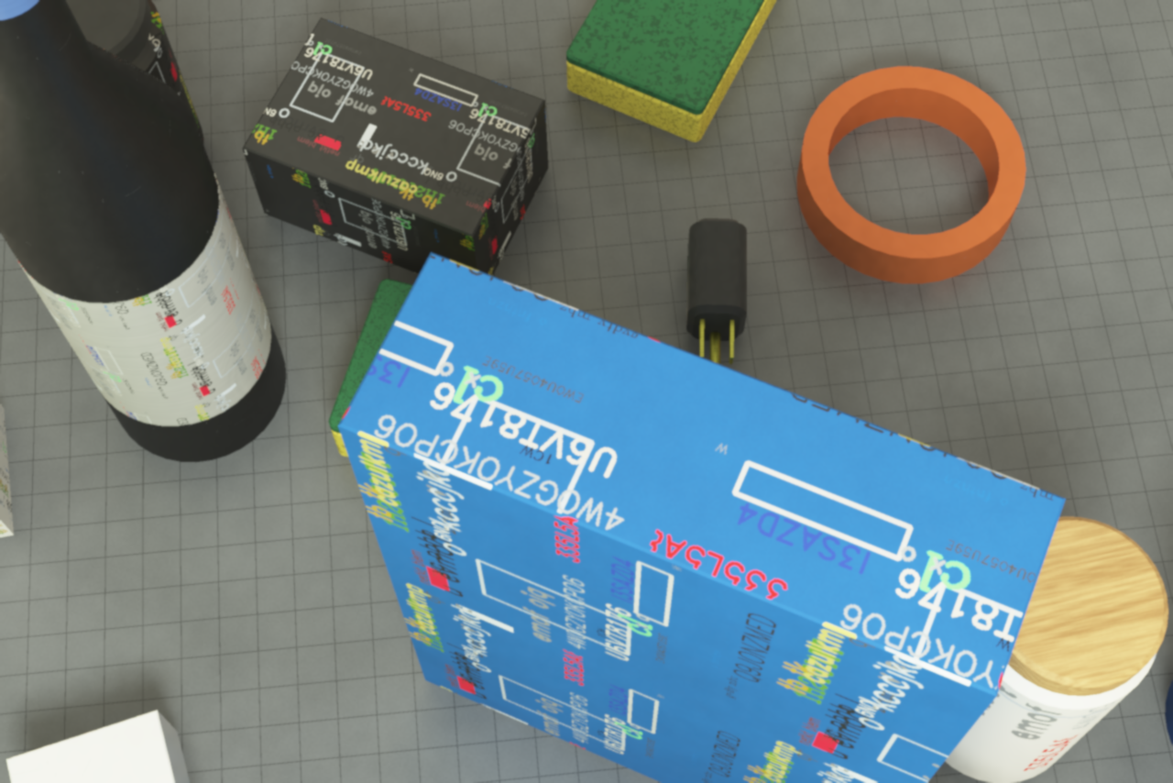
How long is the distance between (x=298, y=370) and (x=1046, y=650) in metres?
0.354

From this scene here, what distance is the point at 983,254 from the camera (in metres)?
0.794

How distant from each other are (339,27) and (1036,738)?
1.373 ft

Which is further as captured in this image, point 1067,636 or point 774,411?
point 1067,636

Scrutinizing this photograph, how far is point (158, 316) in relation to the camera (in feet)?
2.110

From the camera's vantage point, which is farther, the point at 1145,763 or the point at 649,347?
the point at 1145,763

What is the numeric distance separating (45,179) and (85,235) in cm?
2.4

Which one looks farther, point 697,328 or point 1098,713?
point 697,328

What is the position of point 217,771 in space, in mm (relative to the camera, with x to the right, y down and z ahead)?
(-147, 151, 709)

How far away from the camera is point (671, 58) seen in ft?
2.658

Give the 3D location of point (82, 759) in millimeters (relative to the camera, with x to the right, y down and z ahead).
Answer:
(-190, 139, 675)

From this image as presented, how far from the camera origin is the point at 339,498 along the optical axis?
0.756 meters

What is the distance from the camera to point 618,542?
1.539 feet

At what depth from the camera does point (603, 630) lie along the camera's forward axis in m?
0.549

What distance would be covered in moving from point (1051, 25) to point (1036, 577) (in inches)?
18.13

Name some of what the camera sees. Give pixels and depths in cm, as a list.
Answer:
- charger (717, 283): 76.0 cm
- box (398, 152): 75.9 cm

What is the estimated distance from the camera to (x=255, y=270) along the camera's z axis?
0.801 m

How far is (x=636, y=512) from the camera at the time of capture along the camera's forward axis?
471 mm
